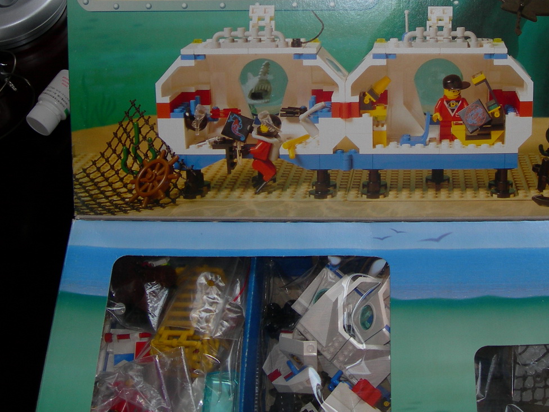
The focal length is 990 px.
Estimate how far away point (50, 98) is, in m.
0.755
